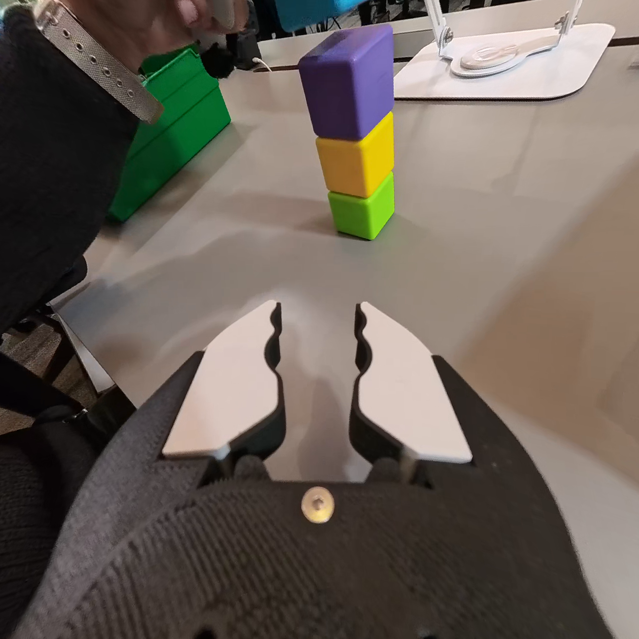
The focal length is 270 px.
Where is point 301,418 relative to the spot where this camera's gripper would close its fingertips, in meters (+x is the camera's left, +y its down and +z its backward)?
(0.011, 0.072, -0.031)

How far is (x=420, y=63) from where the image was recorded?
0.391 meters

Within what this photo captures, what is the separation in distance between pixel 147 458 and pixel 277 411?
0.031 m

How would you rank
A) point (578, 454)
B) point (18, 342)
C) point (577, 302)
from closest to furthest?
point (578, 454)
point (577, 302)
point (18, 342)

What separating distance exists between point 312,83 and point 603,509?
26.5cm

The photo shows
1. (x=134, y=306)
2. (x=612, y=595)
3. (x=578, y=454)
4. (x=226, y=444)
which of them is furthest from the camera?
(x=134, y=306)

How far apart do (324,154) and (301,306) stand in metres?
0.115

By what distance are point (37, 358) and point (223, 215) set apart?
1.717 metres

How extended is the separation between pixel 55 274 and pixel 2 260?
0.040m

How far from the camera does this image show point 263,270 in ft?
0.846

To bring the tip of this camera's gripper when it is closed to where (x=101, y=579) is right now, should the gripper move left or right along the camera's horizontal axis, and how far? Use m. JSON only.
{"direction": "left", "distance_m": 0.033}

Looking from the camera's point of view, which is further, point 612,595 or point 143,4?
point 143,4

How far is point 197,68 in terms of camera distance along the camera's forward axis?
39.0 cm

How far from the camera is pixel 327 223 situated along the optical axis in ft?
0.884

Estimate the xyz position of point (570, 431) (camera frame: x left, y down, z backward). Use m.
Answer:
(-0.129, 0.058, -0.138)

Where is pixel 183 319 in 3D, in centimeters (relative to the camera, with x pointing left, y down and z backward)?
(12.7, 0.0, -25.1)

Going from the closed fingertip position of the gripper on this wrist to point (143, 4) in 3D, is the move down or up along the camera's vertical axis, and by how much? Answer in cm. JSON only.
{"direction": "up", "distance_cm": 20.9}

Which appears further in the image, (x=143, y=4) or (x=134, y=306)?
(x=134, y=306)

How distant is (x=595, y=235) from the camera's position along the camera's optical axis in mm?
189

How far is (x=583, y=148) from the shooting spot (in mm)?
233

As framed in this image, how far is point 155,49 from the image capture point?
0.707 feet

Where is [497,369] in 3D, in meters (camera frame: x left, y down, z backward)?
(-0.107, 0.030, -0.162)

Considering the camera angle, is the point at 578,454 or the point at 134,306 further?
the point at 134,306

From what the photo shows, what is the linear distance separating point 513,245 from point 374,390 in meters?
0.194

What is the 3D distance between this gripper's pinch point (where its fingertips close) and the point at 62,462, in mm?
243

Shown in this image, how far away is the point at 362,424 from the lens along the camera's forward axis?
0.072 m

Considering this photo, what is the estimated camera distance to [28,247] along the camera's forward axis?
8.92 inches
